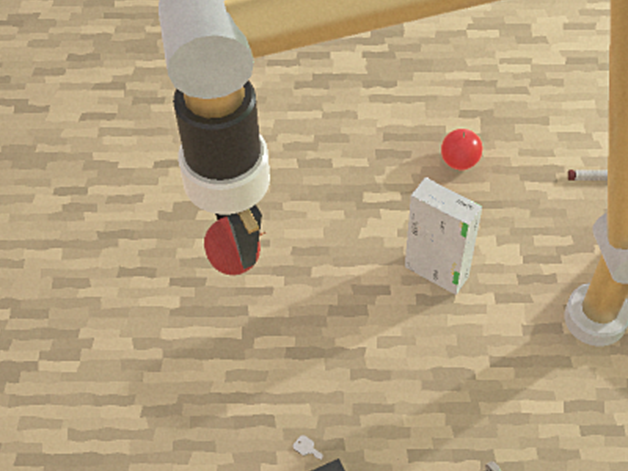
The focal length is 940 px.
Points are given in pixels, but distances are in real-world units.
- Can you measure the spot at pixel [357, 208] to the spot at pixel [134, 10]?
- ~0.60 metres.
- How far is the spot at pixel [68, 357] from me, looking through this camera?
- ~1.34 metres.
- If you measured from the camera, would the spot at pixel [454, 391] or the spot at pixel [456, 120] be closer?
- The spot at pixel [454, 391].
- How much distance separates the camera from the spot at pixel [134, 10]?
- ~1.75 metres.
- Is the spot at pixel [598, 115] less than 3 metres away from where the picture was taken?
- Yes.
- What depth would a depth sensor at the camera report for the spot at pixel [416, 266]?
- ~1.38 metres.
